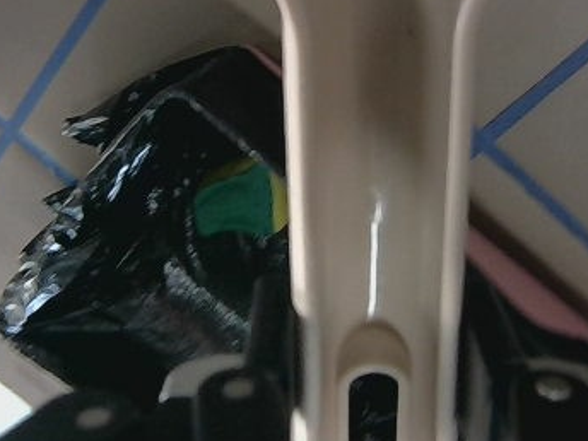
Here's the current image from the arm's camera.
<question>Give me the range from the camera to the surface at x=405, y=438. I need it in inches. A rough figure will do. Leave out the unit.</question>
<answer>6</answer>
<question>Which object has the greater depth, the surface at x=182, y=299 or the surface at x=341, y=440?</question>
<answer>surface at x=182, y=299</answer>
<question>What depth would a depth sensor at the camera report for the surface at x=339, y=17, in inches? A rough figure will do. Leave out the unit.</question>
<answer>6</answer>
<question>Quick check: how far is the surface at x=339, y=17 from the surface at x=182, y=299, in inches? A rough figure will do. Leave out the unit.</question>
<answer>15</answer>
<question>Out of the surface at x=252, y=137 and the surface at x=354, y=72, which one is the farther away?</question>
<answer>surface at x=252, y=137</answer>
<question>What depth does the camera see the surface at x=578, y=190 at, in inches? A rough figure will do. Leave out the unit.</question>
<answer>18</answer>
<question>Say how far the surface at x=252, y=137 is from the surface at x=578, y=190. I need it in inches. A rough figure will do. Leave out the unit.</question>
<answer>8</answer>
